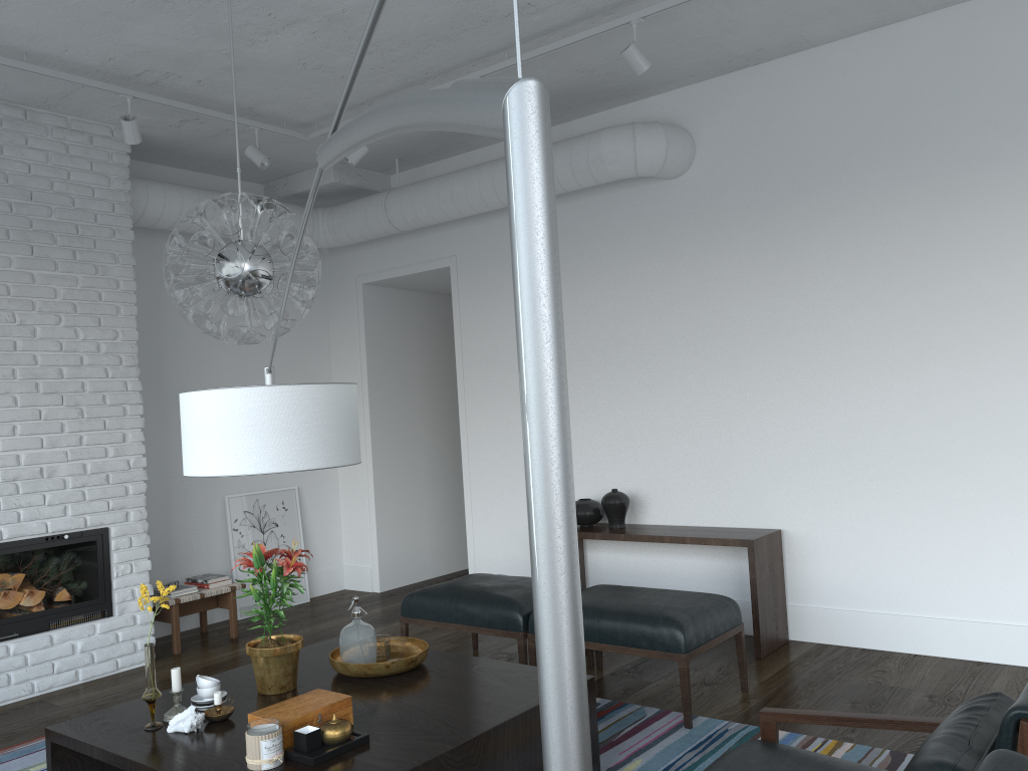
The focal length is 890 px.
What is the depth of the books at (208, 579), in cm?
590.2
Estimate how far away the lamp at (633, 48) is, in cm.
413.7
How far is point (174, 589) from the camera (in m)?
5.66
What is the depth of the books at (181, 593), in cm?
566.8
